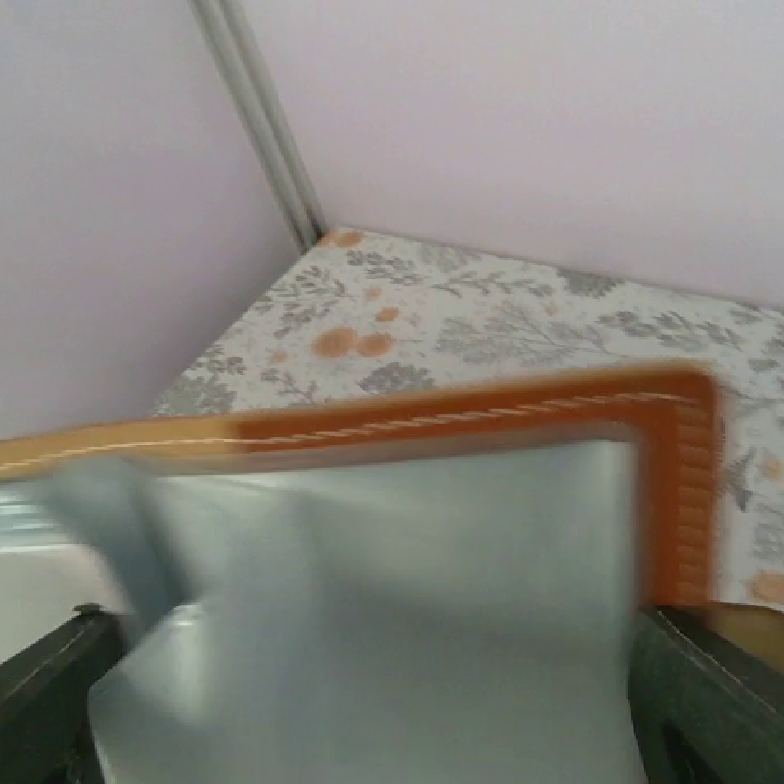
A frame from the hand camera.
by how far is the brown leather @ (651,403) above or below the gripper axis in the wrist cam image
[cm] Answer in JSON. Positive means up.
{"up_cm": 3.9}
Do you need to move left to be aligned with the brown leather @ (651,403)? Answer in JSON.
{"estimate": false}
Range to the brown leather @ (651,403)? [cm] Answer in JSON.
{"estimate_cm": 7.5}
